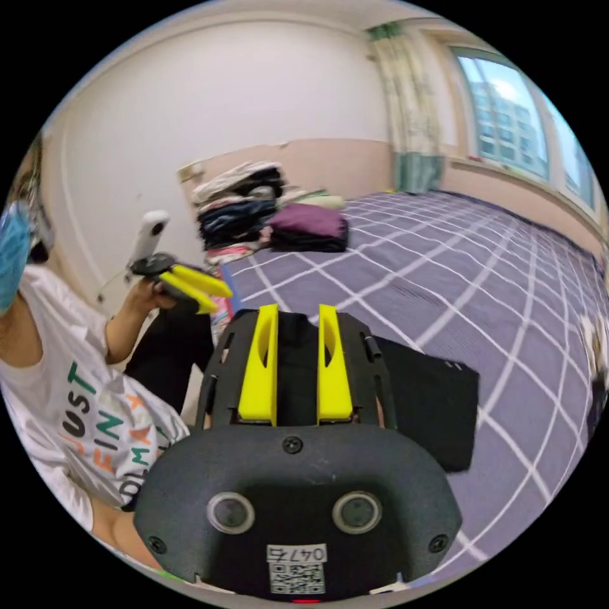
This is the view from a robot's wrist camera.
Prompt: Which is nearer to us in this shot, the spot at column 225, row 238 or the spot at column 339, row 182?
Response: spot at column 225, row 238

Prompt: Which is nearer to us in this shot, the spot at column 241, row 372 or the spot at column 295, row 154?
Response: spot at column 241, row 372

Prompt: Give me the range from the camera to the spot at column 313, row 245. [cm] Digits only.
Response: 61.5

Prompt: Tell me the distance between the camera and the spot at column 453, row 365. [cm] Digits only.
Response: 23.1

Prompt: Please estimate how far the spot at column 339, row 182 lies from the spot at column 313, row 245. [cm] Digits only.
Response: 105.1

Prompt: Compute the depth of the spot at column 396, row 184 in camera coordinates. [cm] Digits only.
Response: 132.8

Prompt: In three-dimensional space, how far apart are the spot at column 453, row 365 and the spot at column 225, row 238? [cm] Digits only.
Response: 85.4

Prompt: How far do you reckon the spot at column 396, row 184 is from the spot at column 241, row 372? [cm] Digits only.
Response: 195.0

